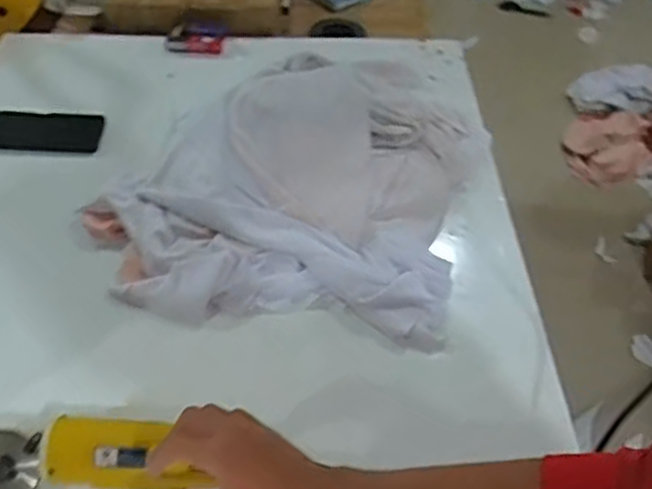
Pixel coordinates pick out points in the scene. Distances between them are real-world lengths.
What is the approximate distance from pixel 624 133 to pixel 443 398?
1829mm

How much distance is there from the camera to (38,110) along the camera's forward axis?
1030mm

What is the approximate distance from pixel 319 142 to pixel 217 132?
0.139 m

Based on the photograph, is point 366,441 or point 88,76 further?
point 88,76

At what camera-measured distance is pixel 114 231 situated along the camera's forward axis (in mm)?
859

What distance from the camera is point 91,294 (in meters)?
0.817

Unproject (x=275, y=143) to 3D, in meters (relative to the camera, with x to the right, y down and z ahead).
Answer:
(-0.064, -0.128, 0.889)

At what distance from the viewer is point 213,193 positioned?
0.889 metres

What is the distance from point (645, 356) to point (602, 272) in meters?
0.281

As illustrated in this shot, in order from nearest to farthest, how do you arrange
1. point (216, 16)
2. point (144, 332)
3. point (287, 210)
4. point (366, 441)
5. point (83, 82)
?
point (366, 441)
point (144, 332)
point (287, 210)
point (83, 82)
point (216, 16)

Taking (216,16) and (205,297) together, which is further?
(216,16)

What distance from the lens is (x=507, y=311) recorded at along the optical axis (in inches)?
31.97

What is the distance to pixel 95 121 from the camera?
3.365 ft

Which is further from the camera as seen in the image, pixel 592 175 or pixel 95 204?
pixel 592 175

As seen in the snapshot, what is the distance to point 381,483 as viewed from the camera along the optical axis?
1.628 feet

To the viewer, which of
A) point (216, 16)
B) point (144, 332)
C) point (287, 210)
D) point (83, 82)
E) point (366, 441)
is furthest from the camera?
point (216, 16)

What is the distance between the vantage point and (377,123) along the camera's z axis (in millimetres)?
952

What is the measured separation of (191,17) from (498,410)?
83.5 centimetres

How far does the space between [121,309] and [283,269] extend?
19.7 cm

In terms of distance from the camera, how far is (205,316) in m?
0.782

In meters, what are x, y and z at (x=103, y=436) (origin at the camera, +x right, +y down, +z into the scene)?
(-0.204, 0.176, 0.627)

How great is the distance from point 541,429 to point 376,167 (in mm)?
375

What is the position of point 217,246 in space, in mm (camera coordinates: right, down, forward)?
(-129, 2, 821)
